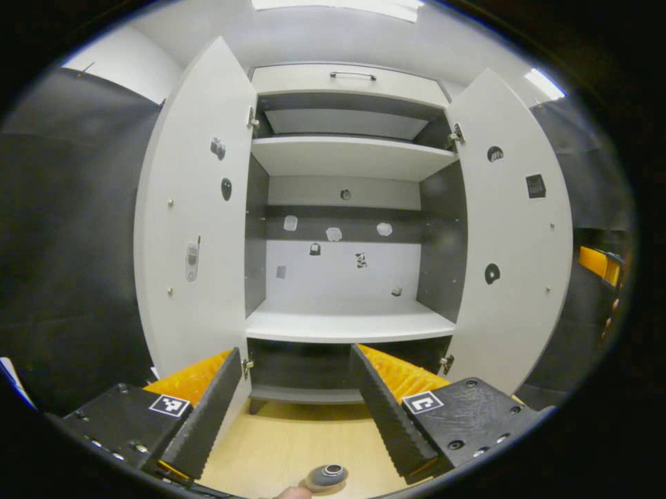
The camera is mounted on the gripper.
i need the depth for the spot at pixel (x=218, y=127)
(Unit: inches) Reply in plain English.
=> About 8.9 inches from the camera.
the depth at the cabinet shelves seen at (x=348, y=158), in inches? Reply in plain English.
=> The camera is 19.1 inches from the cabinet shelves seen at (x=348, y=158).
please estimate depth for the spot at pixel (x=453, y=315)
(Unit: inches) Reply in plain English.
=> Its depth is about 16.7 inches.
Give me the range from the camera to the spot at pixel (x=229, y=282). (Unit: inches) Reply in plain English.
=> Roughly 12.0 inches.
distance camera the spot at pixel (x=197, y=248)
(Unit: inches) Reply in plain English.
=> It's about 8.4 inches away.
